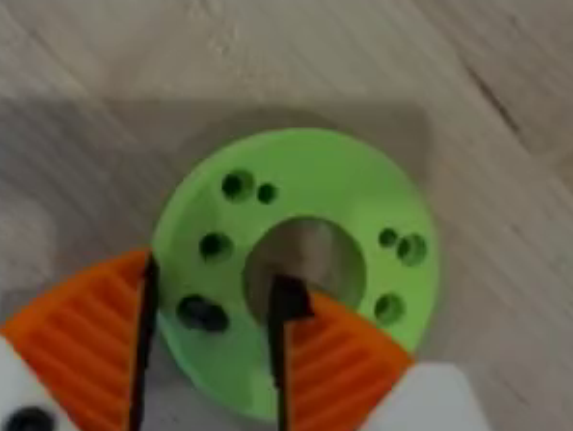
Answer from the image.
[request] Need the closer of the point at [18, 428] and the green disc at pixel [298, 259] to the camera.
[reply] the point at [18, 428]
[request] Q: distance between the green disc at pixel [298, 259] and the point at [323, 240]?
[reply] 0.010 metres
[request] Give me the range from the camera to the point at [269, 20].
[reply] 0.219 metres
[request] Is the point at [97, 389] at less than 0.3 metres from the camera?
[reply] yep
